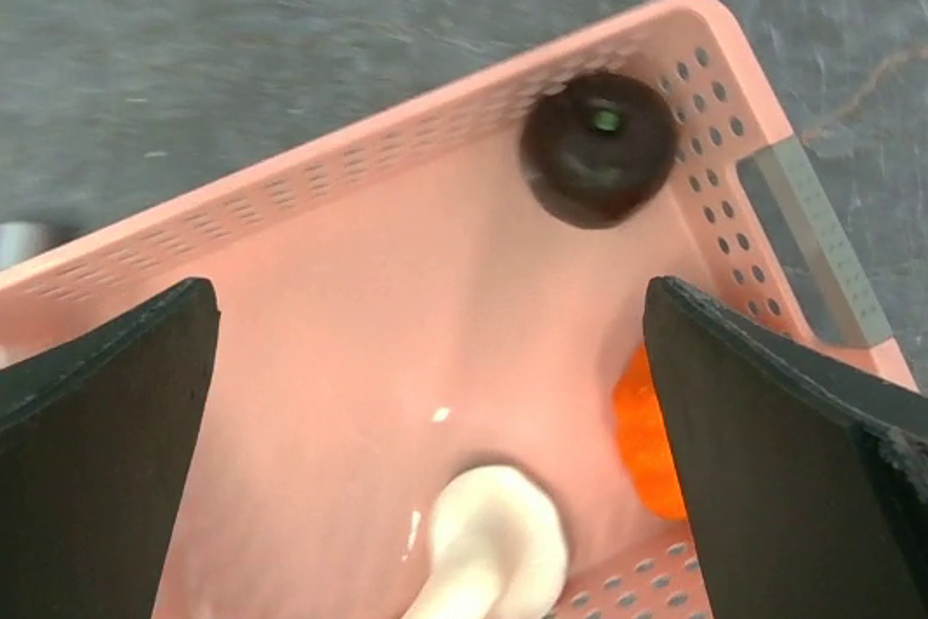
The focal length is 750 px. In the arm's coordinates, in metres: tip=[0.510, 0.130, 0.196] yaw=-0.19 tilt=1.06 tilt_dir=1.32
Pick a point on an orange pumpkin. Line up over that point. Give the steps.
Orange pumpkin: pixel (643, 433)
Going straight down, the gripper lands at: (388, 313)
Gap right in the picture ≈ 0.098 m
Gap up in the picture ≈ -0.046 m
Picture right, in the arm's axes = (cos(yaw), sin(yaw)) = (cos(-0.19), sin(-0.19)) = (0.982, -0.189)
Picture up, in the arm's axes = (-sin(yaw), cos(yaw)) = (0.189, 0.982)
Move = gap right × picture right + gap up × picture up = 0.098 × (0.982, -0.189) + (-0.046) × (0.189, 0.982) = (0.088, -0.064) m
Target = tip + move = (0.510, 0.130) + (0.088, -0.064) = (0.598, 0.066) m
Length of the move = √(0.088² + (-0.064)²) = 0.109 m
Already lined up (within 0.02 m)? 0.109 ≥ 0.02, so no
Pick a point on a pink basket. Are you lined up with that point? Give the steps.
Pink basket: pixel (348, 308)
Going straight down, the gripper lands at: (388, 313)
Gap right in the picture ≈ -0.017 m
Gap up in the picture ≈ 0.002 m
Picture right, in the arm's axes = (cos(yaw), sin(yaw)) = (cos(-0.19), sin(-0.19)) = (0.982, -0.189)
Picture up, in the arm's axes = (-sin(yaw), cos(yaw)) = (0.189, 0.982)
Move = gap right × picture right + gap up × picture up = -0.017 × (0.982, -0.189) + 0.002 × (0.189, 0.982) = (-0.016, 0.005) m
Target = tip + move = (0.510, 0.130) + (-0.016, 0.005) = (0.494, 0.135) m
Length of the move = √((-0.016)² + 0.005²) = 0.017 m
Lined up (within 0.02 m)? 0.017 < 0.02, so yes
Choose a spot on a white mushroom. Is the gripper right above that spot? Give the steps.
White mushroom: pixel (487, 552)
Going straight down, the gripper lands at: (388, 313)
Gap right in the picture ≈ 0.039 m
Gap up in the picture ≈ -0.092 m
Picture right, in the arm's axes = (cos(yaw), sin(yaw)) = (cos(-0.19), sin(-0.19)) = (0.982, -0.189)
Picture up, in the arm's axes = (-sin(yaw), cos(yaw)) = (0.189, 0.982)
Move = gap right × picture right + gap up × picture up = 0.039 × (0.982, -0.189) + (-0.092) × (0.189, 0.982) = (0.021, -0.098) m
Target = tip + move = (0.510, 0.130) + (0.021, -0.098) = (0.531, 0.032) m
Length of the move = √(0.021² + (-0.098)²) = 0.100 m
Lined up (within 0.02 m)? 0.100 ≥ 0.02, so no
